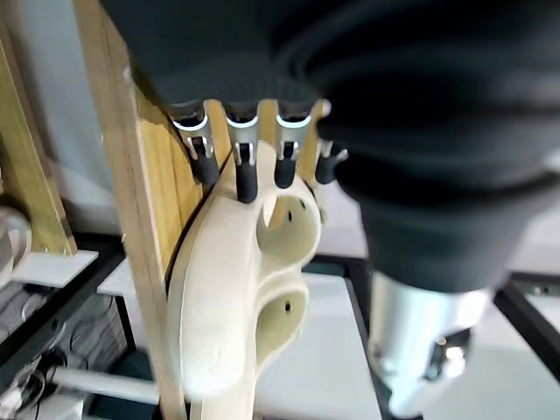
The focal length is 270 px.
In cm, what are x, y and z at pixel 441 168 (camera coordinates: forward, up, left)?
(4.9, 1.0, -2.7)

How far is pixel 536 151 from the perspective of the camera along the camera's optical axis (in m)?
0.048

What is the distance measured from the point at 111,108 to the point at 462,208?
0.090 metres

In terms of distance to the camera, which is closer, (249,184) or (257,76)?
(257,76)

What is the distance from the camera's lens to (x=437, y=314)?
0.222 feet

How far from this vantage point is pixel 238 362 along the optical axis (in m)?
0.109

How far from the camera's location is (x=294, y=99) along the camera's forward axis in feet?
0.230

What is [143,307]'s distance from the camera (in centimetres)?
10.9

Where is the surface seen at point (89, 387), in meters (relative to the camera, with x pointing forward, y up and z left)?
(0.950, -0.550, 0.687)

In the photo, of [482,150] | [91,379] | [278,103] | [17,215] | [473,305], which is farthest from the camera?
[91,379]

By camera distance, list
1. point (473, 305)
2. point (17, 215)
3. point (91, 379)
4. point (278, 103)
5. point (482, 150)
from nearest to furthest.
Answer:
point (482, 150) → point (473, 305) → point (278, 103) → point (17, 215) → point (91, 379)

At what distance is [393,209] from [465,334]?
55mm

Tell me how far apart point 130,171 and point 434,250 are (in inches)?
3.33

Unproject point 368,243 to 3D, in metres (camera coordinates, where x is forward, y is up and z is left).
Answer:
(0.070, -0.004, -0.020)

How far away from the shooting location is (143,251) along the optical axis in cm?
9.5

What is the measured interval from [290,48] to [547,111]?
0.047m

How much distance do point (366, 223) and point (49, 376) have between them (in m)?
1.339

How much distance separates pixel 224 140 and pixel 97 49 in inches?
4.74

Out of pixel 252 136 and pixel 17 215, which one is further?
pixel 17 215

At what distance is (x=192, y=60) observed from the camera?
62 mm

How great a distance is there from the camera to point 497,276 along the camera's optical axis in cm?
6.3

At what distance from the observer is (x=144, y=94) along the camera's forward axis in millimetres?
79
